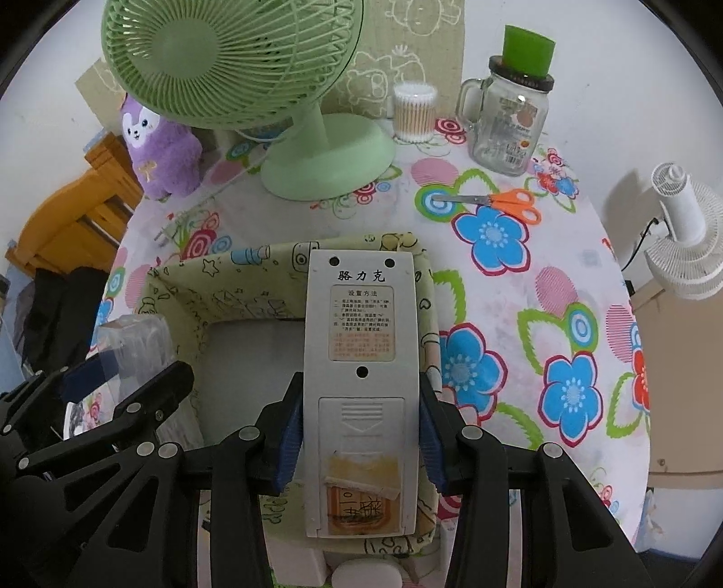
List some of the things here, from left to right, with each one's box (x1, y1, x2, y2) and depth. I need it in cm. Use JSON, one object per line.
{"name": "purple plush toy", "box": [121, 95, 202, 199], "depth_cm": 27.4}
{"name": "fabric storage basket", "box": [135, 233, 441, 554], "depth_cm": 17.2}
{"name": "cotton swab container", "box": [393, 82, 438, 143], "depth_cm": 26.4}
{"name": "orange scissors", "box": [432, 188, 542, 225], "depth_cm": 26.7}
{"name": "glass mason jar", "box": [456, 56, 554, 176], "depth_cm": 23.4}

